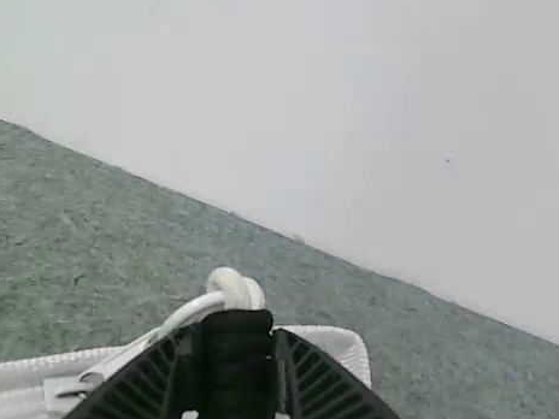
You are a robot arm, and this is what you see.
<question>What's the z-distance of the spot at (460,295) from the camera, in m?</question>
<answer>It's about 0.562 meters away.</answer>
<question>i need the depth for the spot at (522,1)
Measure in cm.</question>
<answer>The spot at (522,1) sits about 44.5 centimeters away.</answer>
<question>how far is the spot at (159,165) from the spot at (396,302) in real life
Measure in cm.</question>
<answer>Just about 28.4 centimeters.</answer>
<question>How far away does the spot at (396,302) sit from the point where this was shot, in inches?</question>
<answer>20.7 inches.</answer>
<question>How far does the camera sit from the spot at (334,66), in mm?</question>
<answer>The spot at (334,66) sits about 501 millimeters away.</answer>
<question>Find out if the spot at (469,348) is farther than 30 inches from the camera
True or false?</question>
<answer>False.</answer>
